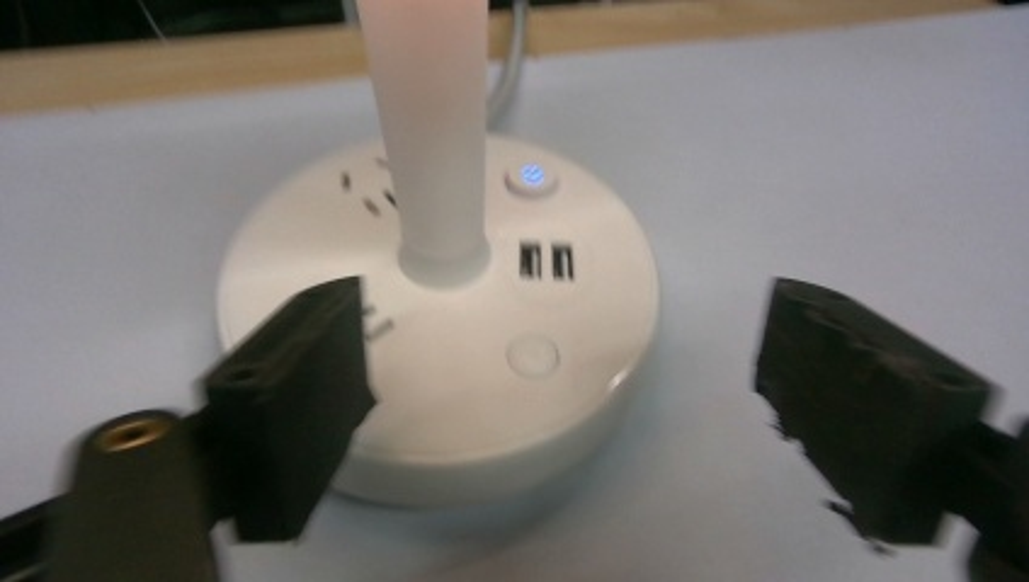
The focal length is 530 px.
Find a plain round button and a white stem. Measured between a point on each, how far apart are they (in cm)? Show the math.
Plain round button: pixel (535, 357), depth ≈ 12.5 cm
White stem: pixel (423, 35), depth ≈ 8.7 cm
Offset in the image plane ≈ 6.2 cm
Depth offset = 12.5 - 8.7 = 3.8 cm
Total distance = sqrt(offset in the image plane^2 + depth offset^2) = sqrt(6.2^2 + 3.8^2) = 7.3 cm
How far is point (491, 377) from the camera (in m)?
0.121
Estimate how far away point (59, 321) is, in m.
0.158
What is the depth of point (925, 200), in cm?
21.8
